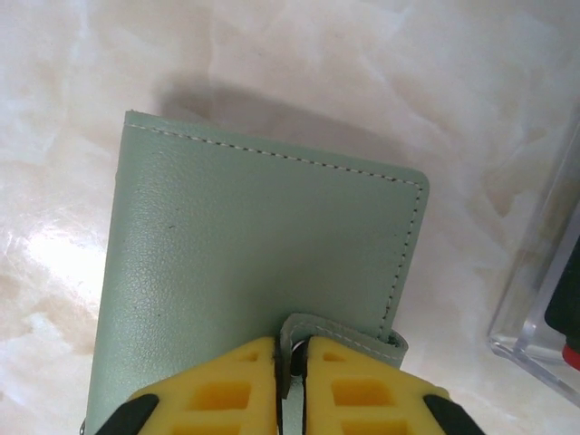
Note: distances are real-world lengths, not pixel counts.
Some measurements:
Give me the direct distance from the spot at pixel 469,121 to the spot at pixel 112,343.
108 mm
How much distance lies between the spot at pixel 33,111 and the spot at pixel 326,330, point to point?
93 mm
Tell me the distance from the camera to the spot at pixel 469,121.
95 mm
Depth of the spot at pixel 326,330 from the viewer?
89 mm
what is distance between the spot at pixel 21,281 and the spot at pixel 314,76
100 mm
